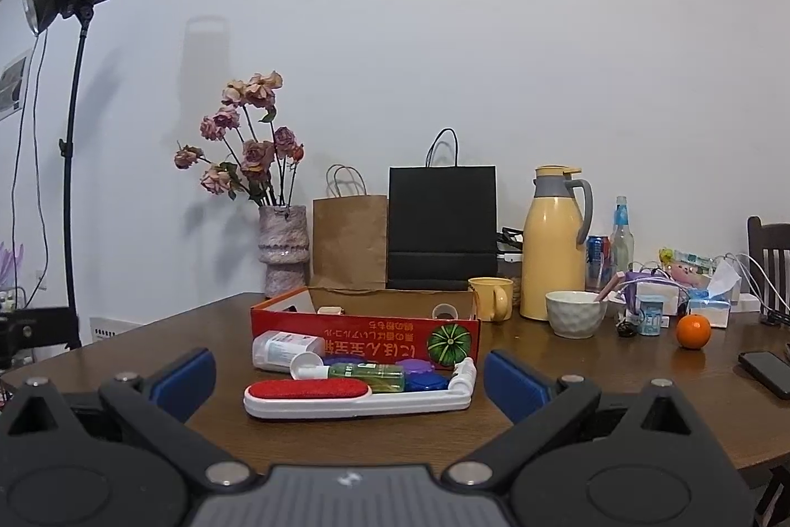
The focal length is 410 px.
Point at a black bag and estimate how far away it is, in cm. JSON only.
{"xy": [442, 226], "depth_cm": 92.3}
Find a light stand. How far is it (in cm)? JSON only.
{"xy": [70, 154], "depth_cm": 95.1}
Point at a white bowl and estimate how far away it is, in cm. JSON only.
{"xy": [575, 314], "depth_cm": 60.4}
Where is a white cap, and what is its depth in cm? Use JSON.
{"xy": [307, 367], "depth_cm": 48.3}
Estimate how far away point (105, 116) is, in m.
1.318
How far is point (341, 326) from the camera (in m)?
0.563
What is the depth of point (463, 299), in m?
0.734
